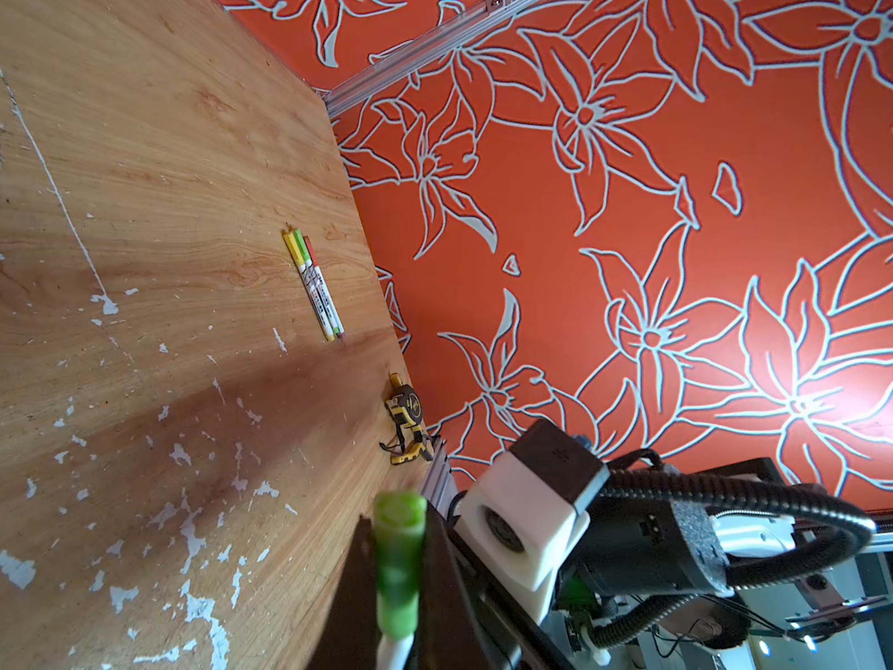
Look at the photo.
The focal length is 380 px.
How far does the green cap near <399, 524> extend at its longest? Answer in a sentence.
My estimate is 3cm.

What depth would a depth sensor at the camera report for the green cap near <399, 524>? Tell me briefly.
Roughly 8cm.

